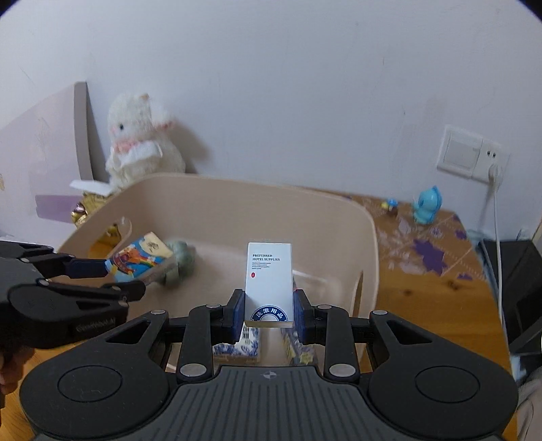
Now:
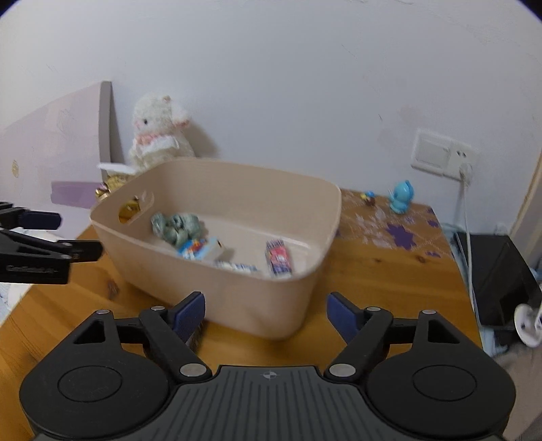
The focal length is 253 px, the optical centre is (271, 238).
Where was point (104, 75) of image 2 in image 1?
[78, 75]
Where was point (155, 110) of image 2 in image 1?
[132, 111]
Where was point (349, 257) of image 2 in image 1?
hidden
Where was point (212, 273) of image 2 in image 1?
hidden
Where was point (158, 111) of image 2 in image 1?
[134, 113]
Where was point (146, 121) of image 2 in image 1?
[122, 126]
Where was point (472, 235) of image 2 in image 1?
[500, 245]
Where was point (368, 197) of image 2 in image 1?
[390, 207]
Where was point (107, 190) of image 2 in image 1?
[84, 212]
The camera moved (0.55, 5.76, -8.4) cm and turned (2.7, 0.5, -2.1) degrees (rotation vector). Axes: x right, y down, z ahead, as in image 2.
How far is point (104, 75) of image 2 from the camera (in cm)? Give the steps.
Match in image 1: (78, 75)
Lens distortion: too large to triangulate
Estimated depth ≈ 49.4 cm
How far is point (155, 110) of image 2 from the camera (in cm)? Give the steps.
Match in image 1: (132, 111)
Lens distortion: too large to triangulate
Estimated depth ≈ 45.1 cm
